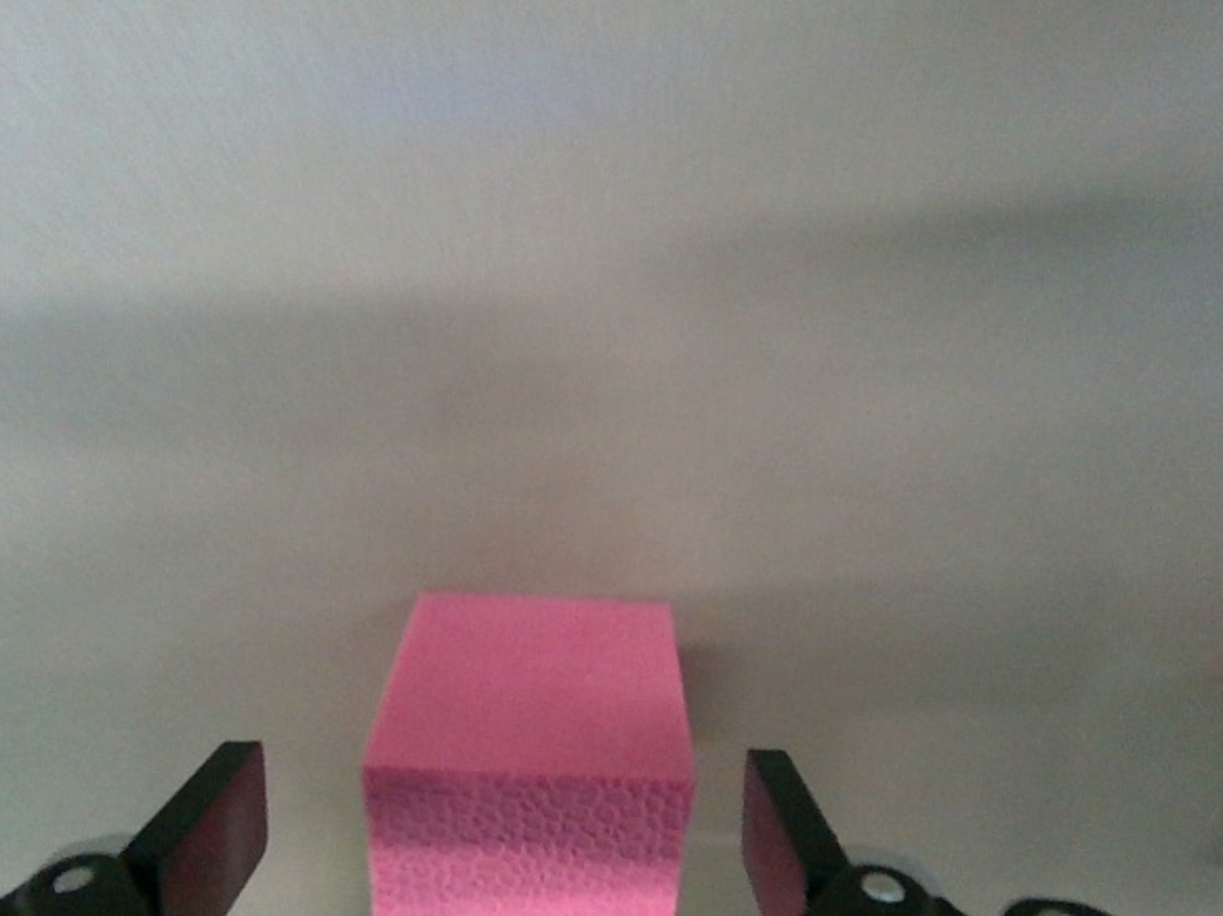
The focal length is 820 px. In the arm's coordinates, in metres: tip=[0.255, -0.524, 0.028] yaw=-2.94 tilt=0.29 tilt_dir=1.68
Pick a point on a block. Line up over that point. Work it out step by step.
Block: pixel (530, 772)
Spot straight below the gripper: (506, 789)
Offset right in the picture ≈ 0.007 m
Offset up in the picture ≈ 0.026 m
Picture right, in the arm's axes = (cos(yaw), sin(yaw)) = (cos(-2.94), sin(-2.94)) = (-0.980, -0.200)
Picture up, in the arm's axes = (-sin(yaw), cos(yaw)) = (0.200, -0.980)
Move = offset right × picture right + offset up × picture up = 0.007 × (-0.980, -0.200) + 0.026 × (0.200, -0.980) = (-0.002, -0.027) m
New position = tip + move = (0.255, -0.524) + (-0.002, -0.027) = (0.253, -0.551) m
Distance to move = √((-0.002)² + (-0.027)²) = 0.027 m
Lined up before moving (within 0.02 m)? 0.027 ≥ 0.02, so no
